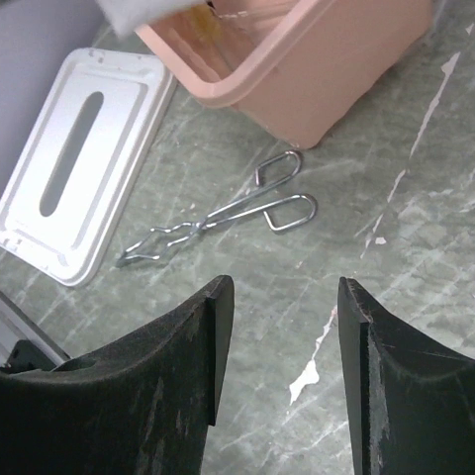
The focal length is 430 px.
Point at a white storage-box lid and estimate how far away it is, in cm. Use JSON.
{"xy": [103, 111], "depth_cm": 52.6}
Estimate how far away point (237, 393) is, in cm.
37.7
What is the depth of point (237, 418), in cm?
37.0
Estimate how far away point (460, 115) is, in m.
0.353
